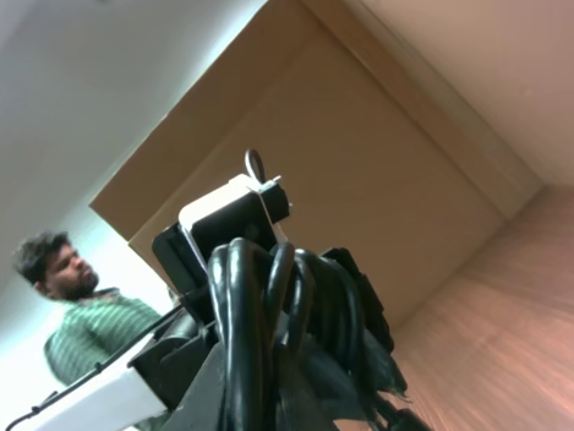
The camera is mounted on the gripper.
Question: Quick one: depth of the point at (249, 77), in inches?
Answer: 36.3 in.

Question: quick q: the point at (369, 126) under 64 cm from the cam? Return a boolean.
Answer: False

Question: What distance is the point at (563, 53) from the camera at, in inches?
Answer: 24.0 in.

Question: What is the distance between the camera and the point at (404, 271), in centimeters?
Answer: 94.2 cm.

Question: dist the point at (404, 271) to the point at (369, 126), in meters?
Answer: 0.343 m.

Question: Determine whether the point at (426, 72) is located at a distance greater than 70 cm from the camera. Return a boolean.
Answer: True

